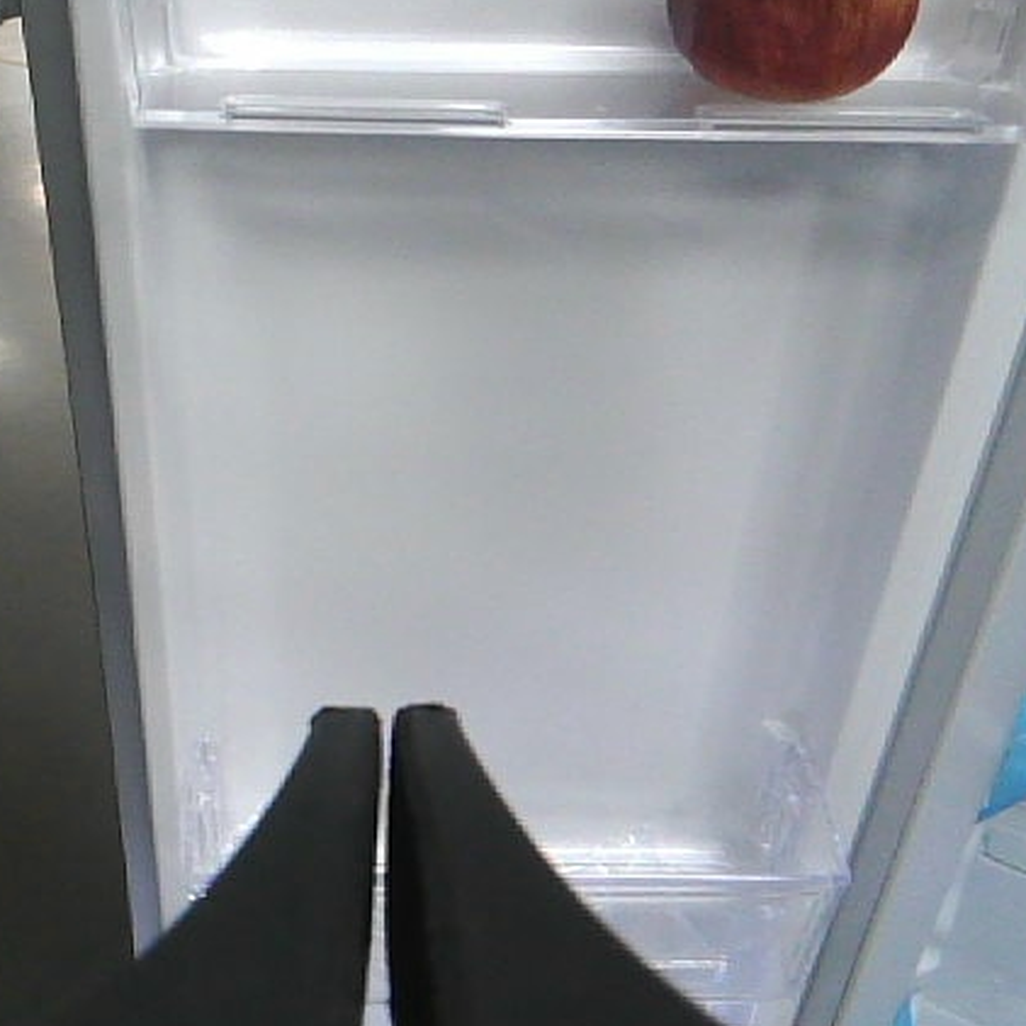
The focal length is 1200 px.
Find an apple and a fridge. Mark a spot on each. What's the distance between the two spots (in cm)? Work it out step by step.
Apple: at (776, 23), depth ≈ 33.8 cm
Fridge: at (572, 392), depth ≈ 47.2 cm
Difference across the image ≈ 9.9 cm
Depth difference = 47.2 − 33.8 = 13.4 cm
Distance = √(difference across the image² + depth difference²) = √(9.9² + 13.4²) = 16.7 cm
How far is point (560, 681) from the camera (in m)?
0.548
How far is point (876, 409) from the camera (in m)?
0.482
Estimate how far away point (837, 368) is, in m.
0.473
